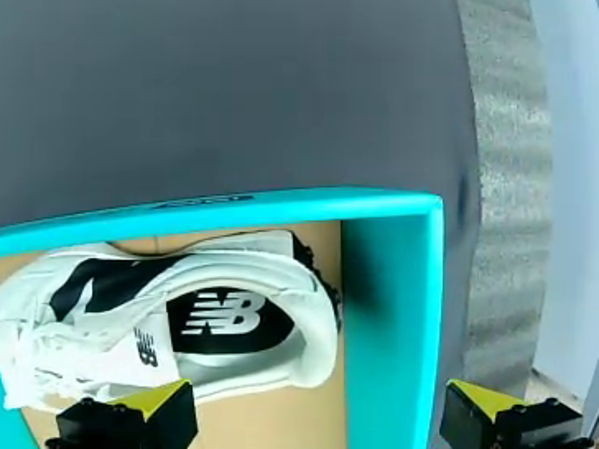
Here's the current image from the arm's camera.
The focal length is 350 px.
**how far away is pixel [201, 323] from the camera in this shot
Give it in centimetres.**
22.0 centimetres

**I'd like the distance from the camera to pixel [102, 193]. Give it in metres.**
0.246 metres

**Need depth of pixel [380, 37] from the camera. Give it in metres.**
0.268 metres

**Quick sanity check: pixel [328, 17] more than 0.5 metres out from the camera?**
nope

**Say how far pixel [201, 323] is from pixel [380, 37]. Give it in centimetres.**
27.2 centimetres

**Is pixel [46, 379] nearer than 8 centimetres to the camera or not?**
nope

